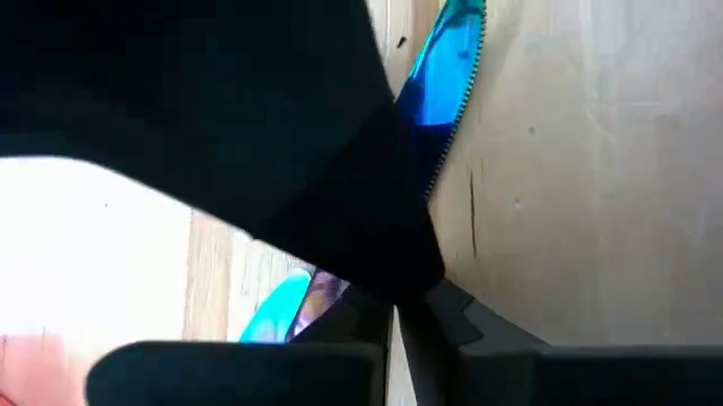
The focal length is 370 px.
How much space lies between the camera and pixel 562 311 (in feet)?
0.33

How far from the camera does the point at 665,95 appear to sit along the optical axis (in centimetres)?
9.5

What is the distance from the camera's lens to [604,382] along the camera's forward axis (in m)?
0.04

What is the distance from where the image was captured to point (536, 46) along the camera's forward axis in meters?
0.12

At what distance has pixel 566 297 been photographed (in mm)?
101

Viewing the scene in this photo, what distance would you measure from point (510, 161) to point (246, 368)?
0.10 metres

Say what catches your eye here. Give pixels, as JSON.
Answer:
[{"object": "blade", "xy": [450, 78]}]

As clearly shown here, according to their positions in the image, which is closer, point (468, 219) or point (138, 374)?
point (138, 374)

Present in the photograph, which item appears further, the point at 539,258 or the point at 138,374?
the point at 539,258

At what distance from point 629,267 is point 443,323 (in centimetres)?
6.2

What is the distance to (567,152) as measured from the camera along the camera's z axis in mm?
106

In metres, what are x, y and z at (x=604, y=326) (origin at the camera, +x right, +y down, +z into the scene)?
(0.063, 0.032, 0.095)

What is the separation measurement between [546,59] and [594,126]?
27 mm

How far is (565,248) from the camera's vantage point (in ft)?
0.34

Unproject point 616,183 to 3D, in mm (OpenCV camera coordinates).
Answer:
(69, -6, 99)

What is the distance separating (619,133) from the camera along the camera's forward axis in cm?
10.0

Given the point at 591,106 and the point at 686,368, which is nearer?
the point at 686,368
